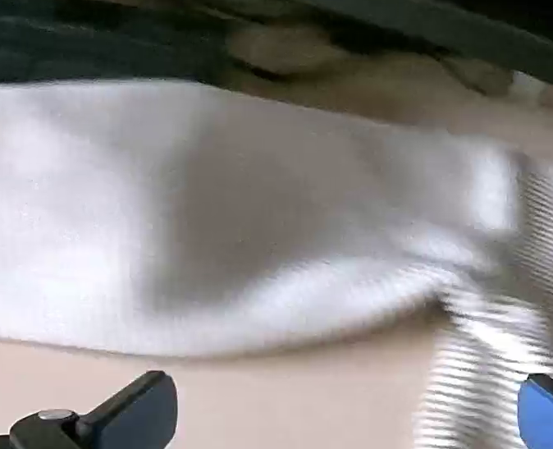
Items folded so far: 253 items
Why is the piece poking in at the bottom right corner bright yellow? It isn't yellow; the piece at the bottom right corner is mostly blue.
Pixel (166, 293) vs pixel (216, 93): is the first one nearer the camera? yep
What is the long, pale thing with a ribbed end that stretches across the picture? It looks like the sleeve of a pale garment, with a ribbed cuff or hem at its end.
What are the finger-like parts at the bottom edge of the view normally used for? Gripping and picking up objects
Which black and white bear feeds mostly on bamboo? The giant panda
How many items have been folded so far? So far, 253 items have been folded.
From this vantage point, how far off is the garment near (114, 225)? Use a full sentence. The photo places the garment near (114, 225) at a depth of 19.8 centimeters.
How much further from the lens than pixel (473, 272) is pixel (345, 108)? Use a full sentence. The difference in camera distance, pixel (345, 108) minus pixel (473, 272), is 8.6 centimeters.
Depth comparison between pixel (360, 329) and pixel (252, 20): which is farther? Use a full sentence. Seen from the camera, of pixel (360, 329) and pixel (252, 20) the further one is pixel (252, 20).
